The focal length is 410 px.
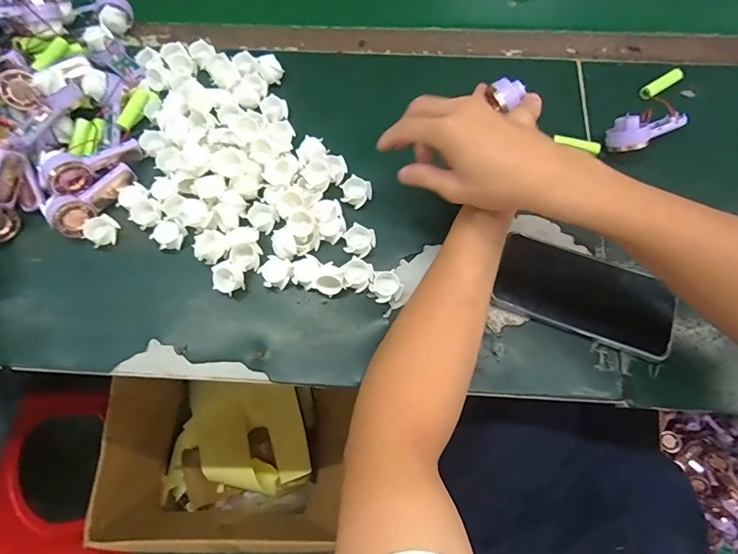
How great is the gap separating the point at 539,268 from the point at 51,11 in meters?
0.60

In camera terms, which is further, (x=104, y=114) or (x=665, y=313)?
(x=104, y=114)

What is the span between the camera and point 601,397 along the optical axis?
376 millimetres

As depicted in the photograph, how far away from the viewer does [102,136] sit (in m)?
0.45

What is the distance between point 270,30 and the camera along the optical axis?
1.703 ft

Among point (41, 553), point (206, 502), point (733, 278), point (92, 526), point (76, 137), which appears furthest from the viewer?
point (206, 502)

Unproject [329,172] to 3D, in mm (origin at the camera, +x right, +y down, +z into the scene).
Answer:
(-40, -106, 420)

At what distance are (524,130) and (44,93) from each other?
18.36 inches

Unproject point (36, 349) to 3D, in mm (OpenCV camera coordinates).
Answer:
(-313, 68, 389)

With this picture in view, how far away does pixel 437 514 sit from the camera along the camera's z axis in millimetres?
251

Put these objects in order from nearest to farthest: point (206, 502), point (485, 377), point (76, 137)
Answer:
1. point (485, 377)
2. point (76, 137)
3. point (206, 502)

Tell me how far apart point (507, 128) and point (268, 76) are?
303mm

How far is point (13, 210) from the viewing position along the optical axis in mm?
424

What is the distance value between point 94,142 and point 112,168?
0.05m

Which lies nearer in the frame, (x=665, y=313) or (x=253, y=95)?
(x=665, y=313)

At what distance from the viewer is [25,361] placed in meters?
0.38

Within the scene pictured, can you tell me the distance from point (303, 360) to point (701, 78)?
21.84 inches

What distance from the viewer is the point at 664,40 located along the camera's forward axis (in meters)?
0.51

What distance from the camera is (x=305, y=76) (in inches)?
20.50

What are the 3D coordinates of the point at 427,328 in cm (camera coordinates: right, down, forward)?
(4.7, 4.1, 33.1)

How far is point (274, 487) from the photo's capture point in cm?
86.2

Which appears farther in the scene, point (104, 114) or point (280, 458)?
point (280, 458)

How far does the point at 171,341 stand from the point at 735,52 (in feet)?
2.42
